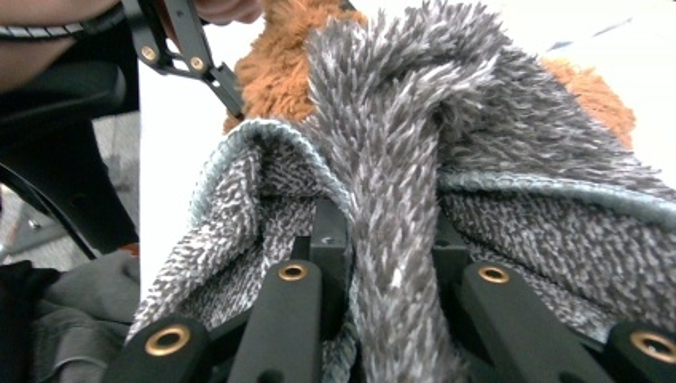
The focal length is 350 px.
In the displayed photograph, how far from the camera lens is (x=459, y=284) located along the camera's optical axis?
0.243 ft

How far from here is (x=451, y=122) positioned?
3.41 inches

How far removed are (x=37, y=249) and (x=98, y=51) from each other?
3.637ft

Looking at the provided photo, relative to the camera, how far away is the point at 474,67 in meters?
0.08

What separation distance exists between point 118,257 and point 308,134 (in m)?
0.35

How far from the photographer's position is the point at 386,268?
7.2 cm

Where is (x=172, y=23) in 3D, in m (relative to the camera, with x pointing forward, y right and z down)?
(0.165, -0.079, -0.081)

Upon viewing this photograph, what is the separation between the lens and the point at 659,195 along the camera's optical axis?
8.6 cm

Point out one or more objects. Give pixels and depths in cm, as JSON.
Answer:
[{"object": "grey cloth", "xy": [399, 144], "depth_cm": 8.0}]

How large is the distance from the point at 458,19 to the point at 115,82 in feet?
1.31

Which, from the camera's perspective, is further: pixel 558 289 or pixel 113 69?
pixel 113 69

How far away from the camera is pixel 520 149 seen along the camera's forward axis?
0.304ft

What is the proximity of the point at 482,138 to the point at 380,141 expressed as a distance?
32 millimetres

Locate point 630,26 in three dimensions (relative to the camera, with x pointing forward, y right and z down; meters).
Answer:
(0.337, 0.286, -0.161)

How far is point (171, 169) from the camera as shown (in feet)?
1.00

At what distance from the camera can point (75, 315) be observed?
0.29 m

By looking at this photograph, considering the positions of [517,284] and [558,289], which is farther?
[558,289]

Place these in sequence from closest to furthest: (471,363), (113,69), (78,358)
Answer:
(471,363) < (78,358) < (113,69)
